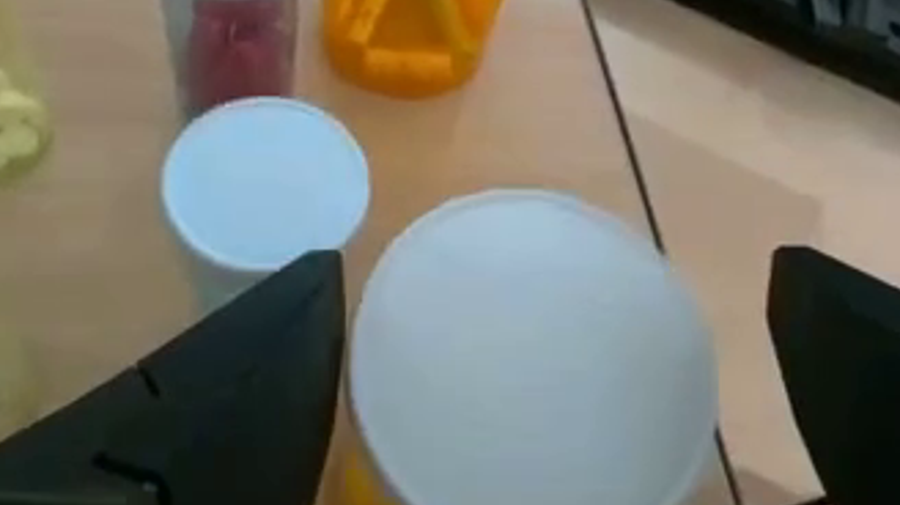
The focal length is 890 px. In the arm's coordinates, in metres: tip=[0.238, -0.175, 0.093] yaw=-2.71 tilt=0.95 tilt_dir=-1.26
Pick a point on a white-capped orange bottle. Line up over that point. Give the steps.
White-capped orange bottle: at (514, 385)
Going straight down, the gripper lands at: (577, 295)
Gap right in the picture: about -0.009 m
Gap up in the picture: about -0.011 m
Picture right, in the arm's axes = (cos(yaw), sin(yaw)) = (cos(-2.71), sin(-2.71)) = (-0.908, -0.418)
Picture up, in the arm's axes = (-sin(yaw), cos(yaw)) = (0.418, -0.908)
Move = gap right * picture right + gap up * picture up = -0.009 * (-0.908, -0.418) + (-0.011) * (0.418, -0.908) = (0.004, 0.014) m
Goal = tip + move = (0.238, -0.175) + (0.004, 0.014) = (0.242, -0.161) m
Length of the move = sqrt(0.004^2 + 0.014^2) = 0.015 m
Lined up before the move (within 0.02 m)? 0.015 < 0.02, so yes
